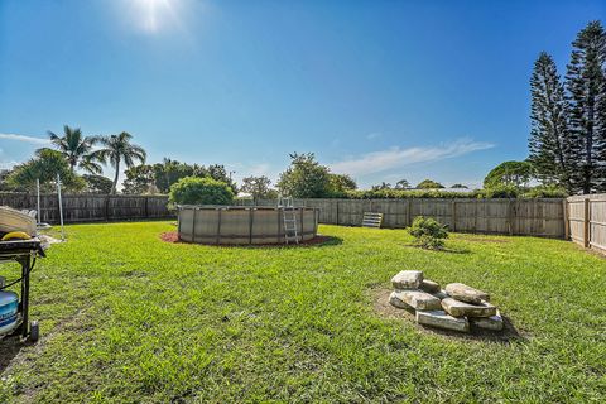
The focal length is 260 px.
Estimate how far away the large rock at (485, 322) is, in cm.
261.5
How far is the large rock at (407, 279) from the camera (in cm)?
331.2
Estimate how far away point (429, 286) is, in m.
3.320
